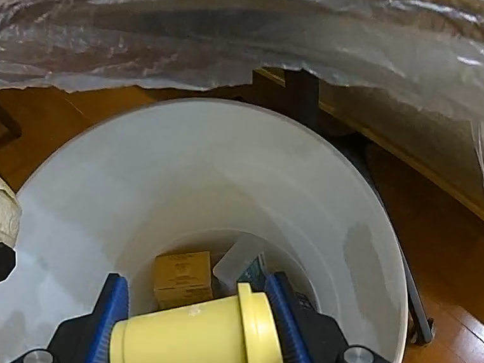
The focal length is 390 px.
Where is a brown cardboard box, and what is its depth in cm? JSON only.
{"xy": [180, 279], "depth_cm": 38.3}
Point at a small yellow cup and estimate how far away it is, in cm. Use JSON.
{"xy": [215, 353], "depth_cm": 9.1}
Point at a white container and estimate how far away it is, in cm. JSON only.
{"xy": [173, 175], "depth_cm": 32.7}
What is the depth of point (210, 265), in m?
0.39
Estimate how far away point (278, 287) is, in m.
0.10
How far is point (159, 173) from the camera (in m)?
0.33
